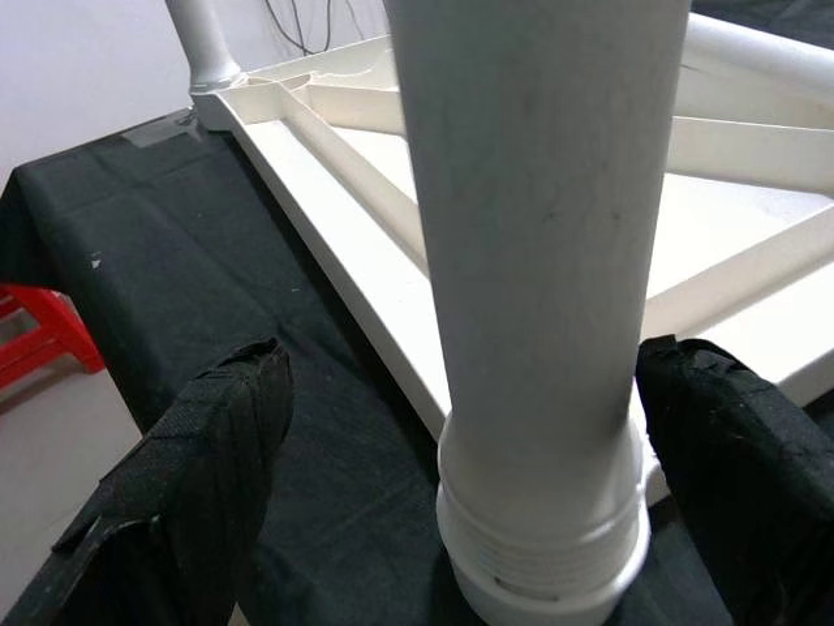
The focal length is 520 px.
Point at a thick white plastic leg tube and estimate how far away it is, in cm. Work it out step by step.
Position in the image: (215, 71)
Edge pixels: (182, 47), (223, 36)
Apparent size = sqrt((223 - 182)^2 + (47 - 36)^2) = 42 px
Actual size ≈ 3.6 cm
Depth = focal length * actual size / apparent size = 520 * 3.6 / 42 = 44.6 cm
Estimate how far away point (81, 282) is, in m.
0.34
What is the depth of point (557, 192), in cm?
6.2
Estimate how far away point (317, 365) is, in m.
0.24
